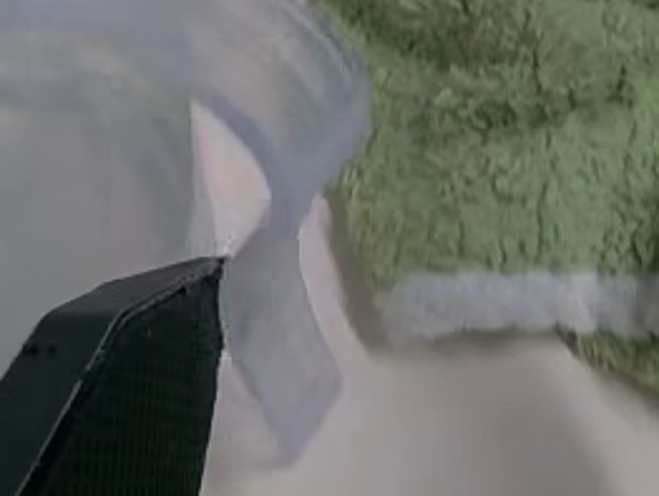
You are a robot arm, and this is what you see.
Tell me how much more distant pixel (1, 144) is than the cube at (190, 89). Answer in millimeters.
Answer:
Not in view.
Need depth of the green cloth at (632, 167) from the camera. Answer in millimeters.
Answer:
163 mm.
